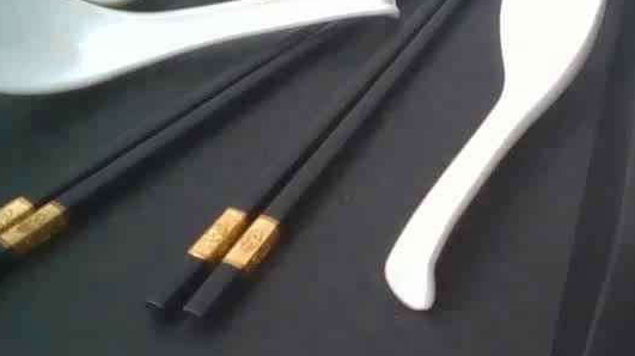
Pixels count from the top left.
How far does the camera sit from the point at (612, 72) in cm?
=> about 35.7 cm
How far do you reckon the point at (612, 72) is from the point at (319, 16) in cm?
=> about 10.5 cm
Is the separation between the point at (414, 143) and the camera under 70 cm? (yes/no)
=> yes
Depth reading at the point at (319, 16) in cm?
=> about 38.9 cm
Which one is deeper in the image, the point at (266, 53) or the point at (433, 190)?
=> the point at (266, 53)
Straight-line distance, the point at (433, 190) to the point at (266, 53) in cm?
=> about 10.2 cm
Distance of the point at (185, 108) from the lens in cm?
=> about 36.6 cm
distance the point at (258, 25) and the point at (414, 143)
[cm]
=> about 7.9 cm
